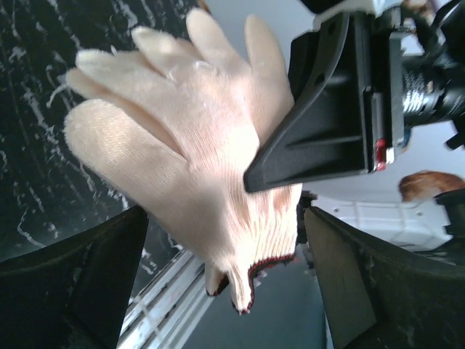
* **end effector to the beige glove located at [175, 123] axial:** 35 millimetres
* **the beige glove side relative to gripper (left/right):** left
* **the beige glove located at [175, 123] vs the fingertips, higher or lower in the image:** higher
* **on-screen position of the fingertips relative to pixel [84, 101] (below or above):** below
